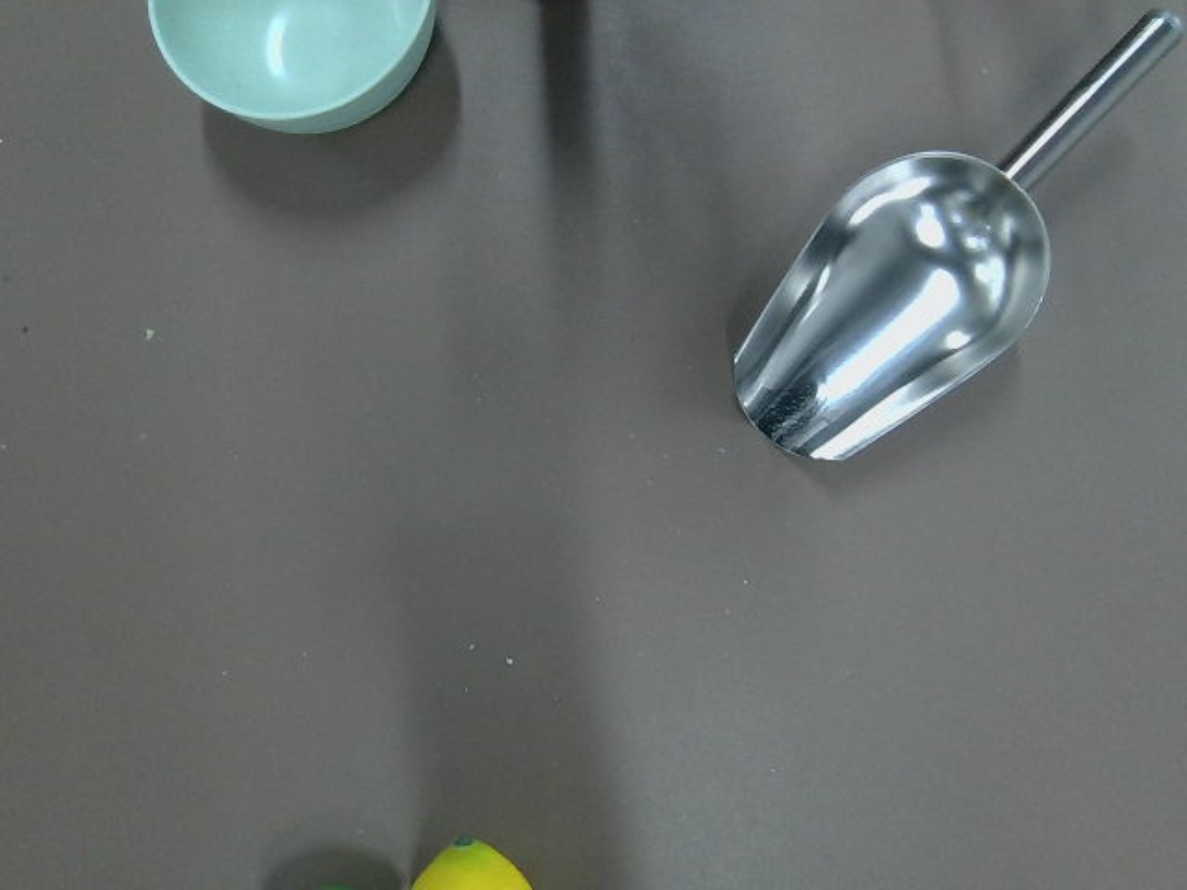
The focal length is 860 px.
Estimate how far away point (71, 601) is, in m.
0.43
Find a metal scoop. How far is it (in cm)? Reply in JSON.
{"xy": [917, 282], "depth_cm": 38.5}
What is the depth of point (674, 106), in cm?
42.5
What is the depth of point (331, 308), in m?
0.43
